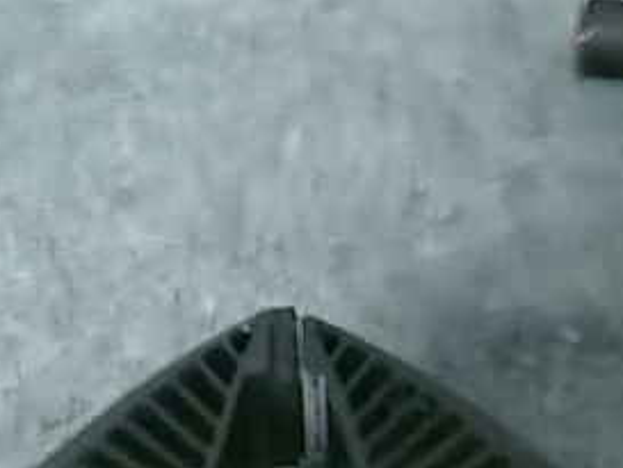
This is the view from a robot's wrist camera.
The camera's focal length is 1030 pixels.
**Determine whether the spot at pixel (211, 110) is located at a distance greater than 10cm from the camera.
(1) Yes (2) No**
(1)

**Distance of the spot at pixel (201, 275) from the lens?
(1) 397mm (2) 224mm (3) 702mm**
(2)

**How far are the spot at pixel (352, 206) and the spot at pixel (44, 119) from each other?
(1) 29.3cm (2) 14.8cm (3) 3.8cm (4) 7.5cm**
(4)

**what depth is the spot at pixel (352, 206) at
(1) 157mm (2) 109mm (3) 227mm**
(3)

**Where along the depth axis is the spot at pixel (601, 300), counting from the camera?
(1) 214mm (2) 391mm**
(1)

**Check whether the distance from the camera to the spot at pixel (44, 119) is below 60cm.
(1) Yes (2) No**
(1)

